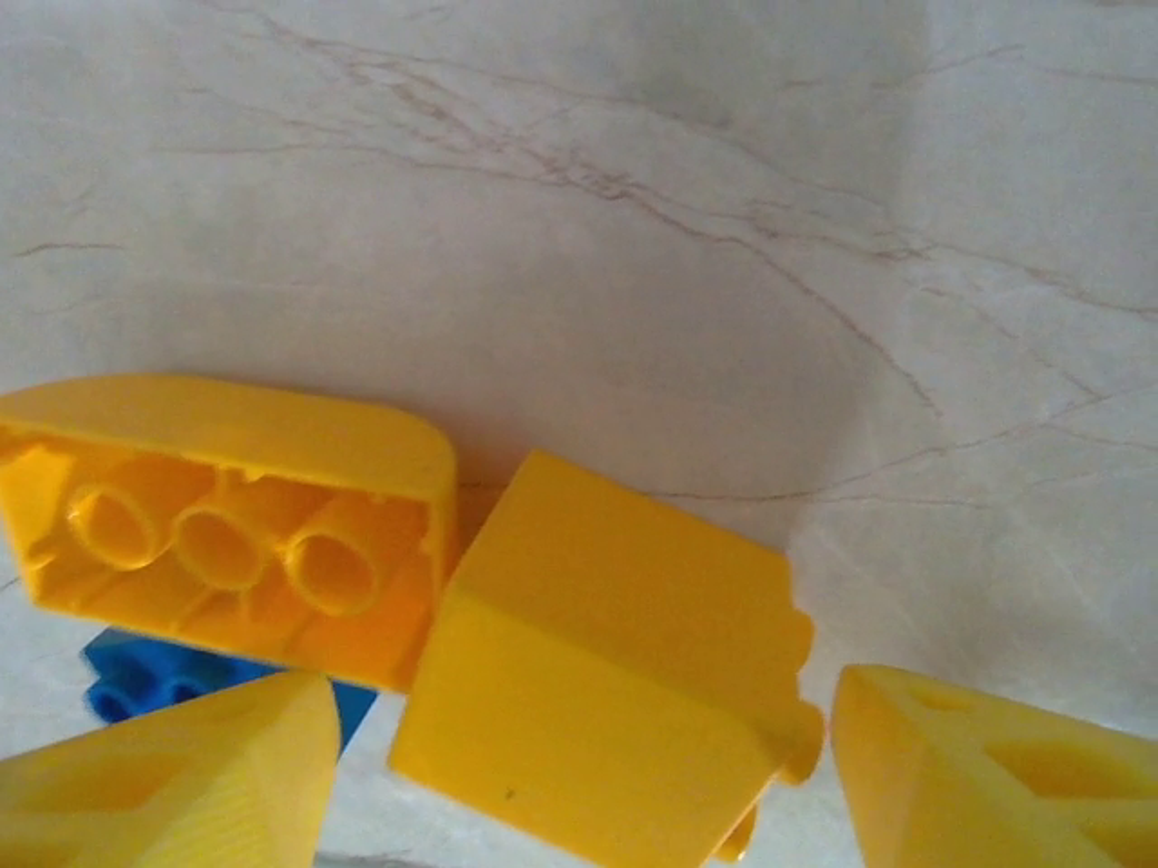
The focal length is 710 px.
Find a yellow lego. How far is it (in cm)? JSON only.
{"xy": [605, 700], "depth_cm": 7.3}
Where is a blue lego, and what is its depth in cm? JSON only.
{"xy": [147, 673], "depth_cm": 10.8}
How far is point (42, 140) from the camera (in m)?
0.09
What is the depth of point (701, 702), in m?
0.07
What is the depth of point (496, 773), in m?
0.08
